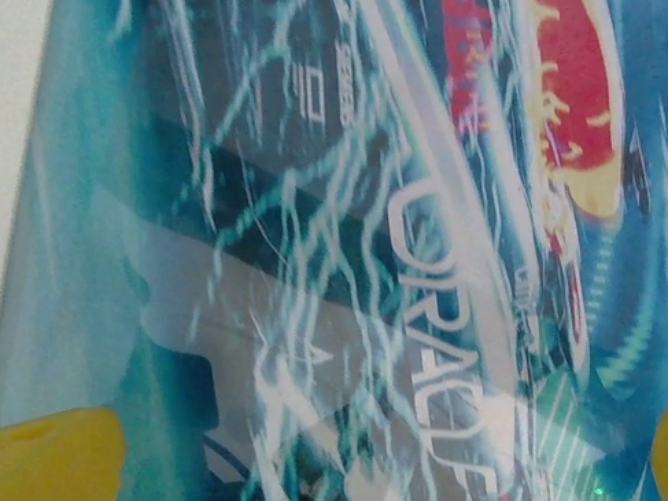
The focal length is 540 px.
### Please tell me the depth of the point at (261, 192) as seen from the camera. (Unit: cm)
Around 16.3 centimetres.

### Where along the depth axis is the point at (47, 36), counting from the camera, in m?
Looks like 0.155 metres.

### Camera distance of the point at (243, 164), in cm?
That's 16.3 centimetres.

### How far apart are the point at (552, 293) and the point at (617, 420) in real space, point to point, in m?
About 0.049 metres apart.

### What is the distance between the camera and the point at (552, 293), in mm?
About 183 millimetres from the camera.

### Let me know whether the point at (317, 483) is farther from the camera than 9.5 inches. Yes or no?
no

